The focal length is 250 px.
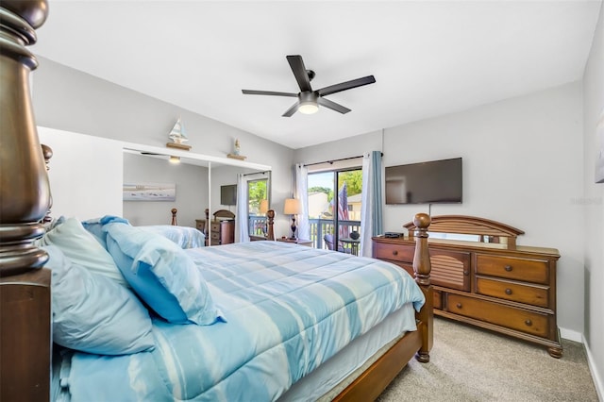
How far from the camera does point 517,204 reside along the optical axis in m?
2.73

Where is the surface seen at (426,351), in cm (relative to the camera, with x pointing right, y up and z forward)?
(101, -123, 203)

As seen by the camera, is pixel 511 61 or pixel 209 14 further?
pixel 511 61

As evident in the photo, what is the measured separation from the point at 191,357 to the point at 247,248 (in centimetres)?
177

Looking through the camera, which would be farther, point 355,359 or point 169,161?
point 169,161

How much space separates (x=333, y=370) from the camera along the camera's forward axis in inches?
49.7

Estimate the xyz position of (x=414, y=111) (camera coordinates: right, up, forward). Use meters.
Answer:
(1.48, 1.17, 3.26)

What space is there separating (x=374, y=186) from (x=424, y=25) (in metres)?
2.27

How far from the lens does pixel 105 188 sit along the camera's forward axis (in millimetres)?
2805

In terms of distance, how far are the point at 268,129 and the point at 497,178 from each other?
127 inches

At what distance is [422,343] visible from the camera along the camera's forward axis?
2018mm

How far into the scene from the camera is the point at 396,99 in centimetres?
297

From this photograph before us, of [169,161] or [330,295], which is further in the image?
[169,161]

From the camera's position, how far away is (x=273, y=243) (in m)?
2.85

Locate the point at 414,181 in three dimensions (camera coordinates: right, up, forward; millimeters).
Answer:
(1551, 266, 3414)

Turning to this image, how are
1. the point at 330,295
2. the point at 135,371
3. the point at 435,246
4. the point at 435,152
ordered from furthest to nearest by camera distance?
the point at 435,152, the point at 435,246, the point at 330,295, the point at 135,371

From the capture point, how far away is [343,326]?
4.17 feet

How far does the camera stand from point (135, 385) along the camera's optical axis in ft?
2.34

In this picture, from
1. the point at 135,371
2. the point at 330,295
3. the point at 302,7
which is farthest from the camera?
the point at 302,7

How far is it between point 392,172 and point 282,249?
2.14 meters

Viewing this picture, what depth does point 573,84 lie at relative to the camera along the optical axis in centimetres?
246

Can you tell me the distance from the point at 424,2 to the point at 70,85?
3328mm

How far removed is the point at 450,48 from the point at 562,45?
2.81 ft
